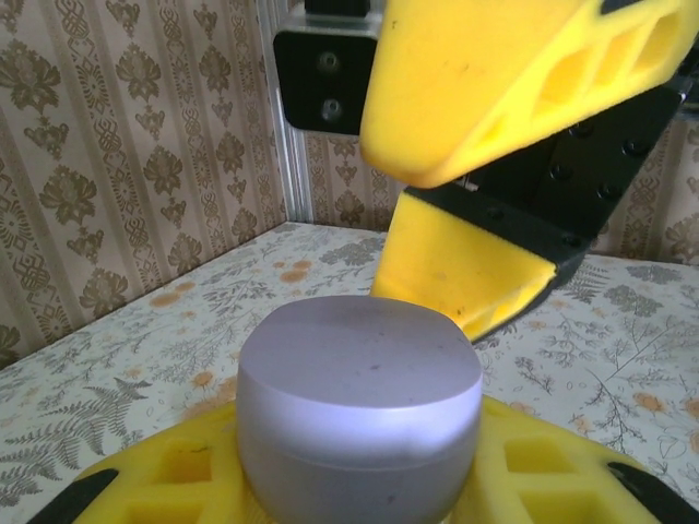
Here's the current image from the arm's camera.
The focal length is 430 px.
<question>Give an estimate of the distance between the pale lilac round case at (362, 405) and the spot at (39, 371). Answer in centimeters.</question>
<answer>53.7 centimeters</answer>
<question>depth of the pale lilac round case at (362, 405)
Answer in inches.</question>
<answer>2.1 inches</answer>
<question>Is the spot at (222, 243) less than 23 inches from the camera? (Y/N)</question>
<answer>N</answer>
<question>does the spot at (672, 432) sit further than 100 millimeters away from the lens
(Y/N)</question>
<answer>Y</answer>
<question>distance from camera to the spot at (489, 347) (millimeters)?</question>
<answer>436 millimeters</answer>
